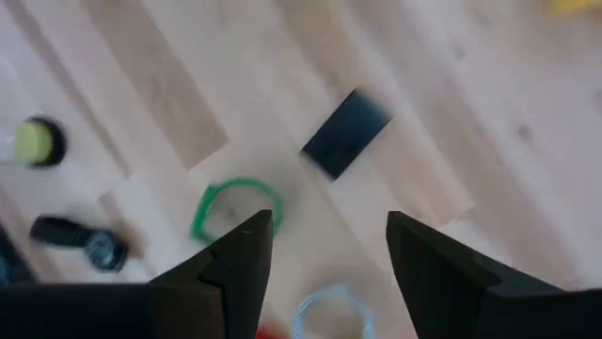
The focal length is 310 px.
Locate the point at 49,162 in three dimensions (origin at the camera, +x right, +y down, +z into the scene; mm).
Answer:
(-224, -7, 269)

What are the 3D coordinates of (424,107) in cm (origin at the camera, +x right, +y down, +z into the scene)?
(9.3, -4.7, 22.9)

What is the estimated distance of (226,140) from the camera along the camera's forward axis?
251mm

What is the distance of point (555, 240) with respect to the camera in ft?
0.730

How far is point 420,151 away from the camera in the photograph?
23.1cm

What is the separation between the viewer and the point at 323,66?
0.237m

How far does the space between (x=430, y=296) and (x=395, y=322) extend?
19.4 centimetres

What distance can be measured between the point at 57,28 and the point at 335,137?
261mm

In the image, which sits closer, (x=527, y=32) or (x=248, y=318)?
(x=248, y=318)

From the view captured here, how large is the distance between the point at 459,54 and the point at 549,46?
6.0 centimetres

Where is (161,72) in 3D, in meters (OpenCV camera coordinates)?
(-0.117, -0.082, 0.255)

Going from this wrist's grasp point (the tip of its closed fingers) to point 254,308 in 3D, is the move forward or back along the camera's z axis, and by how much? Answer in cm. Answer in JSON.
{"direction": "back", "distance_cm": 2.6}

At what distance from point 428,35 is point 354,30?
0.055 m

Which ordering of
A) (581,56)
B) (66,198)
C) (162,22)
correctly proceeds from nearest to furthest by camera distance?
(581,56)
(162,22)
(66,198)

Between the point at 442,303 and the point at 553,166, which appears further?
the point at 553,166

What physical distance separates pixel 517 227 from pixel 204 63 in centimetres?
27.4

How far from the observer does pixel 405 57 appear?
0.228m

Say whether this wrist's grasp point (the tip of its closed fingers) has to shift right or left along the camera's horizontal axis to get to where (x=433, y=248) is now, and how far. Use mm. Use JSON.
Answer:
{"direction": "right", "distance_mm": 22}

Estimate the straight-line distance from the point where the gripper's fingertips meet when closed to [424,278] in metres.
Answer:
0.039

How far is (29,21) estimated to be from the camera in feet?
0.880

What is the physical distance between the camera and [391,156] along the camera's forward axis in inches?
9.23

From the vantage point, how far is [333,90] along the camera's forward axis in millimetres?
237

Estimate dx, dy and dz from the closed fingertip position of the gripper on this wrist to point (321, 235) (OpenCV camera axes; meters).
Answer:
(0.006, 0.034, 0.137)

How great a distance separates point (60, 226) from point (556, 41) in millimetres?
410

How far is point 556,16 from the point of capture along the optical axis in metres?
0.212

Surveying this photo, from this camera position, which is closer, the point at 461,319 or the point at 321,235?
the point at 461,319

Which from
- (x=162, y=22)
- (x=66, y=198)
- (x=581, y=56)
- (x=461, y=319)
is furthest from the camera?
(x=66, y=198)
